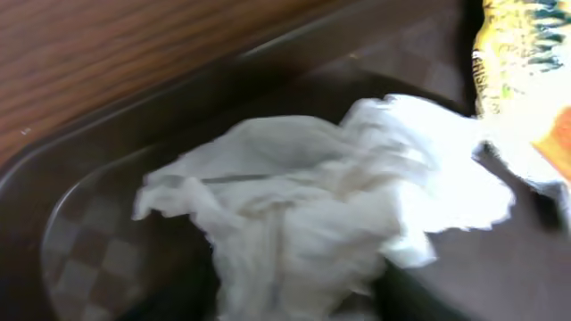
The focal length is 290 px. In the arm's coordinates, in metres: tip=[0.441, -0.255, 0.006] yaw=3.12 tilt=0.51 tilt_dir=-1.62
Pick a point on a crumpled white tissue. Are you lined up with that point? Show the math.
Crumpled white tissue: at (322, 196)
Going straight down, the gripper lands at: (284, 262)
Gap right in the picture ≈ 0.011 m
Gap up in the picture ≈ 0.023 m
Picture right, in the arm's axes = (cos(yaw), sin(yaw)) = (cos(3.12), sin(3.12)) = (-1.000, 0.022)
Picture up, in the arm's axes = (-sin(yaw), cos(yaw)) = (-0.022, -1.000)
Move = gap right × picture right + gap up × picture up = 0.011 × (-1.000, 0.022) + 0.023 × (-0.022, -1.000) = (-0.012, -0.023) m
New position = tip + move = (0.441, -0.255) + (-0.012, -0.023) = (0.429, -0.278) m
Length of the move = √((-0.012)² + (-0.023)²) = 0.026 m
Lined up (within 0.02 m)? 0.026 ≥ 0.02, so no
